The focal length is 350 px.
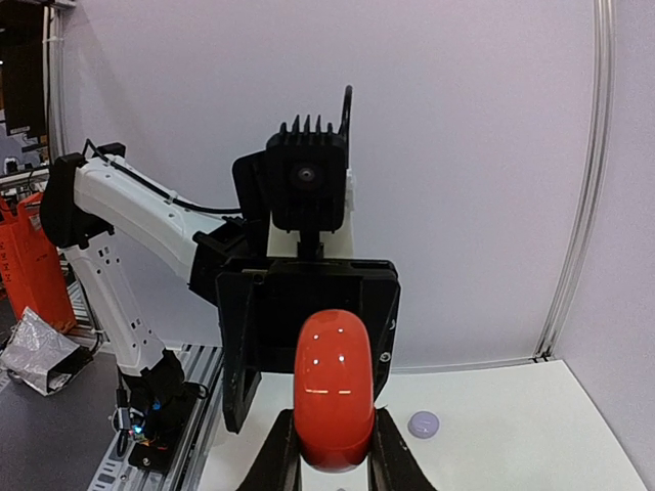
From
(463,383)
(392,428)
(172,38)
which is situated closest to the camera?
(392,428)

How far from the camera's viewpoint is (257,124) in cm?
52.3

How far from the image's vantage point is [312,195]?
0.157 metres

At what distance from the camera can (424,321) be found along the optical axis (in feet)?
2.166

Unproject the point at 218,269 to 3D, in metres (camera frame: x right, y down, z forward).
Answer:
(-0.091, 0.021, 0.278)

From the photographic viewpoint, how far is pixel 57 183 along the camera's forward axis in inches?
11.85

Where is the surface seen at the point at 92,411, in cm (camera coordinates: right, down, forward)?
(-42.7, 30.2, 48.1)

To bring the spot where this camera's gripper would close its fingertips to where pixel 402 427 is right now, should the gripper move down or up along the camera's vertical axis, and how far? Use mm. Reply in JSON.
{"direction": "down", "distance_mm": 244}

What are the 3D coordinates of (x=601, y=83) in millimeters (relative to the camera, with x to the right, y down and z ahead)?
(493, -292, 452)

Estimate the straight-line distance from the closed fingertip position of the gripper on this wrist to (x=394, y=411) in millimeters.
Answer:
513

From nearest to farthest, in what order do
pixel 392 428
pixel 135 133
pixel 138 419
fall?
pixel 392 428, pixel 138 419, pixel 135 133

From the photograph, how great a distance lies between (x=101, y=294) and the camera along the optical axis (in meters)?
0.367

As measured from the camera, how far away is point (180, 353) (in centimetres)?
66.8

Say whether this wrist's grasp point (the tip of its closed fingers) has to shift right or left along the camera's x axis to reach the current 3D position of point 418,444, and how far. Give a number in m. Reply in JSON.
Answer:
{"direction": "right", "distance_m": 0.137}

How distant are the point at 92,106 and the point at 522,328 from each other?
972 millimetres

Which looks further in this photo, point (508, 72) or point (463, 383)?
point (463, 383)

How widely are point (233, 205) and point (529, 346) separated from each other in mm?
699

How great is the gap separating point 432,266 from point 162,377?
0.483 metres

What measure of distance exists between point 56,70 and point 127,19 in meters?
0.174

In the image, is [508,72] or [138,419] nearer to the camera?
[138,419]

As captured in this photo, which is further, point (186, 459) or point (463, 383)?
point (463, 383)

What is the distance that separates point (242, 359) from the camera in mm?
148

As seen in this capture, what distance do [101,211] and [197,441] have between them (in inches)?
15.02

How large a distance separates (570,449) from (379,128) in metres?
0.620

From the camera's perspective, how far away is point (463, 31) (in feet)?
1.492

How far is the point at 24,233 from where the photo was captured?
0.546 m

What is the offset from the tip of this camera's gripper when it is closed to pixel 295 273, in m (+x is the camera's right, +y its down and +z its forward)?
(-0.019, -0.038, 0.085)
